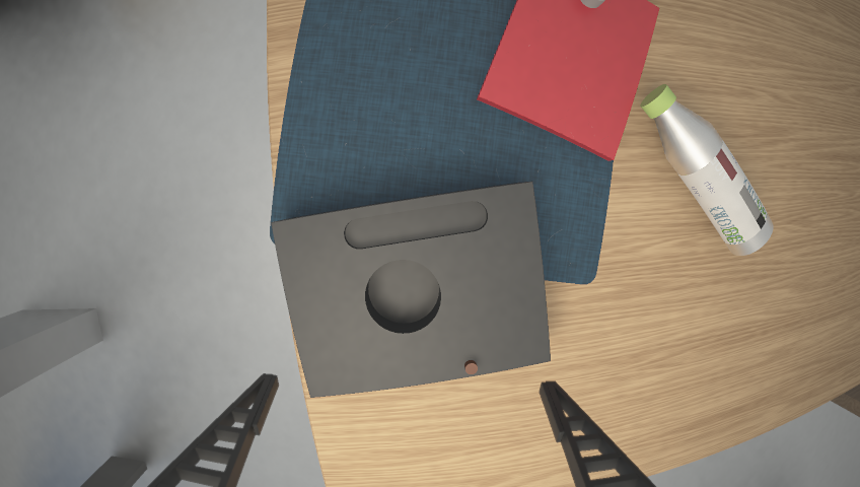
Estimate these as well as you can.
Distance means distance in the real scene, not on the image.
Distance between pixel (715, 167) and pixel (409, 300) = 27 centimetres
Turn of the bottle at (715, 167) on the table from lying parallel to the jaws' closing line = 42 degrees
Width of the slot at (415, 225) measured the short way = 2 centimetres
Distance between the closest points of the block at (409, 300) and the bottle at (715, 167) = 12 centimetres
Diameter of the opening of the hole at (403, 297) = 5 centimetres
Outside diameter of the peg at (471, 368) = 1 centimetre
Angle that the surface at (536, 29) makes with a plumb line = 90 degrees
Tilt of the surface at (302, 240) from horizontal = 0 degrees
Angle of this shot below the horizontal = 83 degrees
